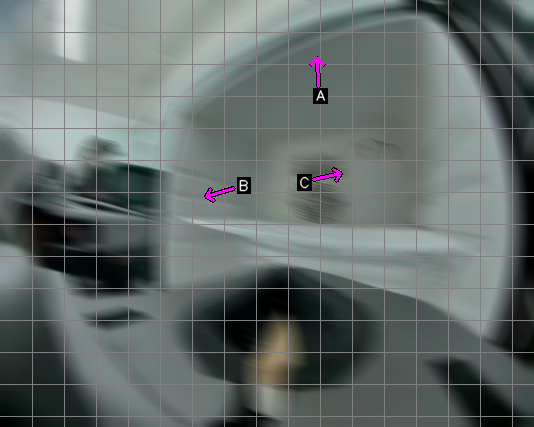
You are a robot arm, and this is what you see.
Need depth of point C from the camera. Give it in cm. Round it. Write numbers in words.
Twenty-seven centimetres
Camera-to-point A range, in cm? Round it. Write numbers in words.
Twelve centimetres
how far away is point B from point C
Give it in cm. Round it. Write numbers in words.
Twenty-six centimetres
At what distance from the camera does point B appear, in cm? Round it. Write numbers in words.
Thirty centimetres
